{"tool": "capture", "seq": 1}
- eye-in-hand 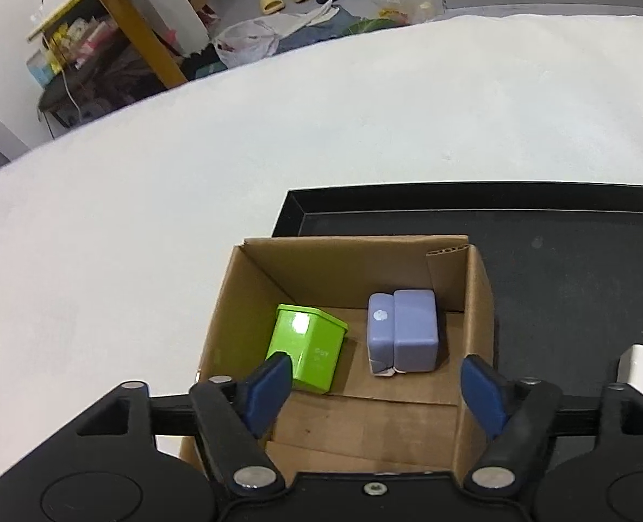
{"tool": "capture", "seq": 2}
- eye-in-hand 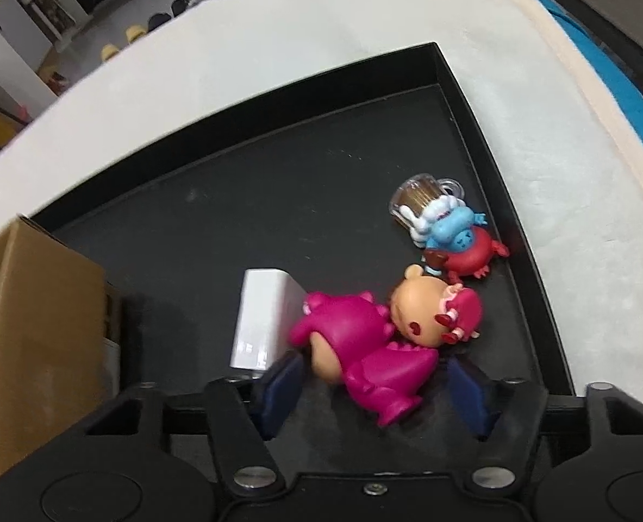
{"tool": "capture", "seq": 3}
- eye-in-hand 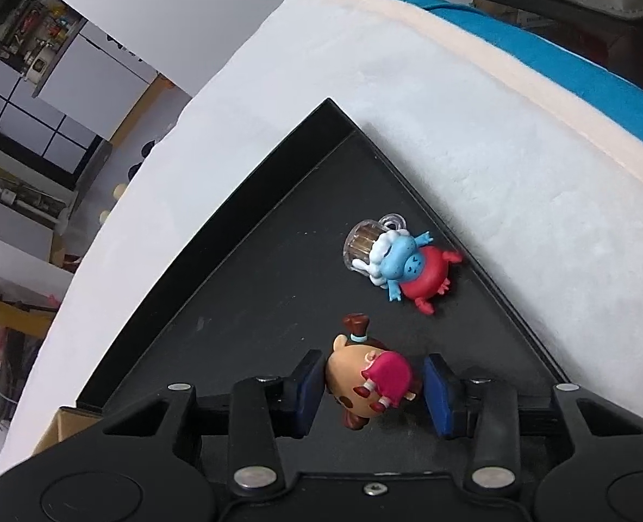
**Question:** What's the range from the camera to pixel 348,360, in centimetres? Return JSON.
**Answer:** {"estimate_cm": 13.0}

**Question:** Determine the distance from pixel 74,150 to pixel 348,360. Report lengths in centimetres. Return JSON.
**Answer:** {"estimate_cm": 320.4}

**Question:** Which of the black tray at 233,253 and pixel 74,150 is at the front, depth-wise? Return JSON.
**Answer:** {"estimate": "black tray at 233,253"}

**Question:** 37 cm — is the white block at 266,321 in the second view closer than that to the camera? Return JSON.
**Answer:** {"estimate": true}

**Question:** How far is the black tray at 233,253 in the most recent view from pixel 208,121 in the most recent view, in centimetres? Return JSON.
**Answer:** {"estimate_cm": 21.6}

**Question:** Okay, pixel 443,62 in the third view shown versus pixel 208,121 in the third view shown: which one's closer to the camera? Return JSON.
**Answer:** {"estimate": "pixel 443,62 in the third view shown"}

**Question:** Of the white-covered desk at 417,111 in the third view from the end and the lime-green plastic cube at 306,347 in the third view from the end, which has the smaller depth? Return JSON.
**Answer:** {"estimate": "lime-green plastic cube"}

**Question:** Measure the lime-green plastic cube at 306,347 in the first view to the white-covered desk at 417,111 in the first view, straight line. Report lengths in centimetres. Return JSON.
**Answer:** {"estimate_cm": 27.3}

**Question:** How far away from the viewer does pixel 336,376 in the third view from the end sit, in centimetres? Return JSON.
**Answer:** {"estimate_cm": 28.0}

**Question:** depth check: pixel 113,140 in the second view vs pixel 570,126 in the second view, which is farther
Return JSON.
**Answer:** {"estimate": "pixel 113,140 in the second view"}

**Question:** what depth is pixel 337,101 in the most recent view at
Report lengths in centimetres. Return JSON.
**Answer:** {"estimate_cm": 28.5}

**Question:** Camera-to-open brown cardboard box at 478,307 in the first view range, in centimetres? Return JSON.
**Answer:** {"estimate_cm": 19.1}

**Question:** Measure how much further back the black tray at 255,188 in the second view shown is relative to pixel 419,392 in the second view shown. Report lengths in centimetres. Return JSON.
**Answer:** {"estimate_cm": 8.2}

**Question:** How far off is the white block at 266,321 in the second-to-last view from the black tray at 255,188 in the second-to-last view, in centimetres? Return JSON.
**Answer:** {"estimate_cm": 10.7}

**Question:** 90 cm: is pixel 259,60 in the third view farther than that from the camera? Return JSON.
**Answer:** {"estimate": false}

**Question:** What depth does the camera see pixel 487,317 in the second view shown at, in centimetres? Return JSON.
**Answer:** {"estimate_cm": 16.7}

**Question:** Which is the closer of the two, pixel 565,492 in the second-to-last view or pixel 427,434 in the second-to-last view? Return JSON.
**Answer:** {"estimate": "pixel 565,492 in the second-to-last view"}

